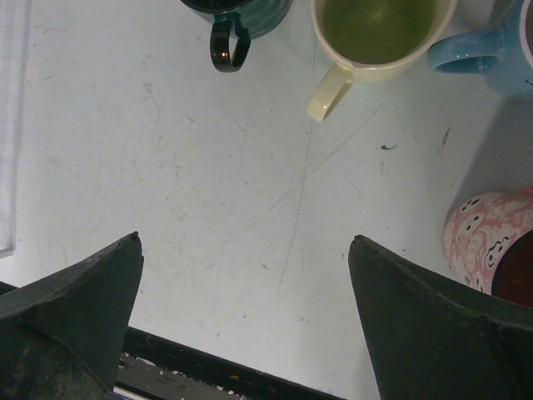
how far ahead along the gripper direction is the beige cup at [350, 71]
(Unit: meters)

It's 0.142 meters.

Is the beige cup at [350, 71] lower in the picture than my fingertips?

No.

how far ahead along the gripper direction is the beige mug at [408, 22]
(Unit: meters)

It's 0.215 meters.

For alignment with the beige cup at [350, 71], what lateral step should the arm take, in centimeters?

My estimate is 7.1 centimeters to the right.

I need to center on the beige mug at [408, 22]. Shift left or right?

Right, as far as I can tell.

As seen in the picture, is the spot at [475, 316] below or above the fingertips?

The spot at [475, 316] appears below the fingertips in the picture.

